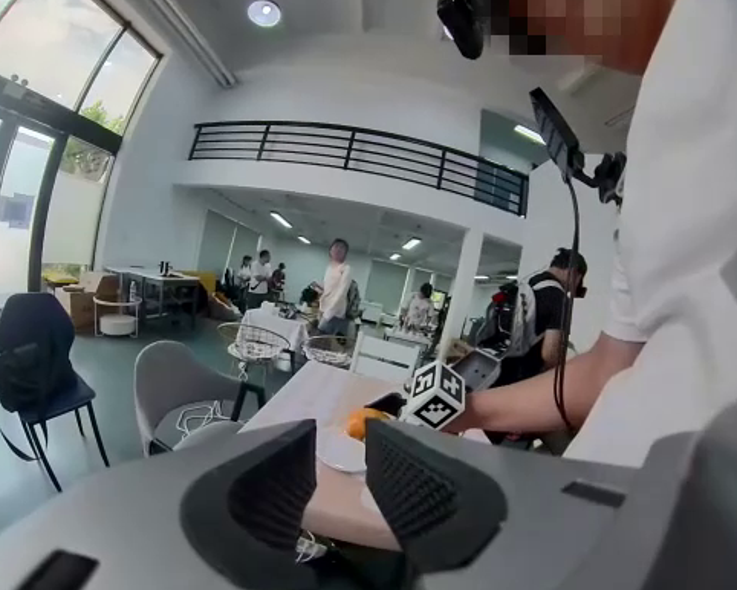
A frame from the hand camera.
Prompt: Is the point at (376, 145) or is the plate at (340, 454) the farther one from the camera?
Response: The point at (376, 145) is deeper.

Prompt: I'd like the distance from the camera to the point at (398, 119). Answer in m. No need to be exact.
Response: Around 3.39 meters.

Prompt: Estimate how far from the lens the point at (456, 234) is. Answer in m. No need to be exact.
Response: I'd estimate 4.45 meters.

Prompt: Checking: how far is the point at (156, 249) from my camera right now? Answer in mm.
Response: The camera is 3151 millimeters from the point at (156, 249).

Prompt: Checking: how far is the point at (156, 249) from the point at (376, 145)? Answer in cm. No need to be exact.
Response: About 425 centimeters.

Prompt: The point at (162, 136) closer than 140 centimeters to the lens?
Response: No

